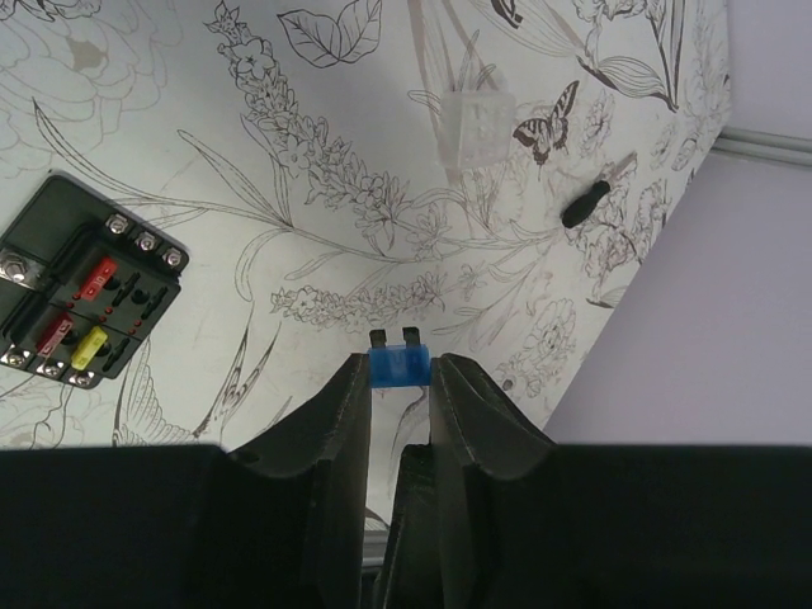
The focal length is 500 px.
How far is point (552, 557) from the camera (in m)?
0.031
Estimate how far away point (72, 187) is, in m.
0.214
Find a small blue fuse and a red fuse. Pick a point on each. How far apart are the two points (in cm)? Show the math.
Small blue fuse: at (401, 364), depth ≈ 15.0 cm
Red fuse: at (103, 272), depth ≈ 21.1 cm
Gap in the image plane ≈ 13.3 cm
Depth gap = 21.1 − 15.0 = 6.1 cm
Distance = √(gap in the image plane² + depth gap²) = √(13.3² + 6.1²) = 14.6 cm
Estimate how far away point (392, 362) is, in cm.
15.0
